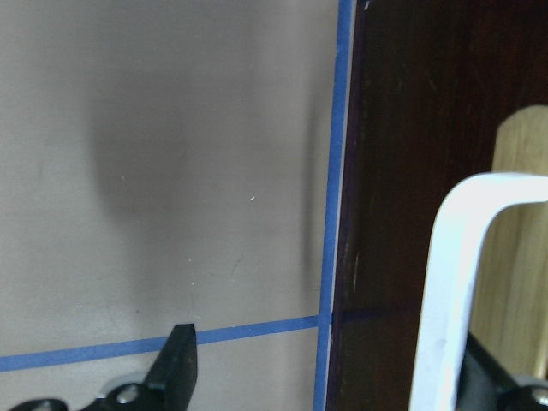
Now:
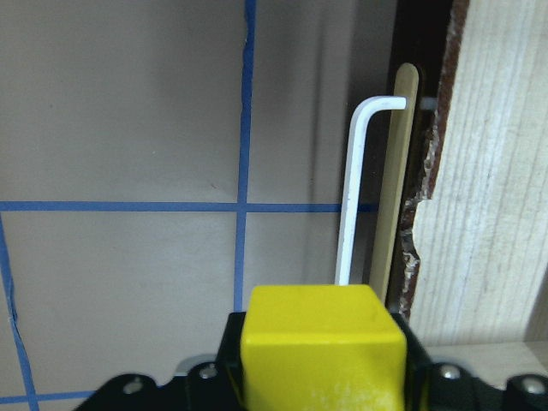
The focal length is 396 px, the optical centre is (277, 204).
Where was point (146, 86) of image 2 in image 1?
out of view
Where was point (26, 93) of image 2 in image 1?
out of view
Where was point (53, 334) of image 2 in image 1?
out of view
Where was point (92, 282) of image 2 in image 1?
out of view
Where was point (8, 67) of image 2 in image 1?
out of view
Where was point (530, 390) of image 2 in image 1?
on the gripper
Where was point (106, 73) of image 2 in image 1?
out of view
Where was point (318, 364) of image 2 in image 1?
out of view
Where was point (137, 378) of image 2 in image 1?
on the gripper
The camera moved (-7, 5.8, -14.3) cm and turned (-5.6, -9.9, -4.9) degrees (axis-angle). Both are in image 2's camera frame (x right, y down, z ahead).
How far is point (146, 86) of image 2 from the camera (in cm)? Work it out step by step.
Same point in image 1: out of view, so can't triangulate
Depth by eye ~ 37.0 cm
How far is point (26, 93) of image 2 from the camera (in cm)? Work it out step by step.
Same point in image 1: out of view, so can't triangulate
Depth by eye ~ 35.7 cm
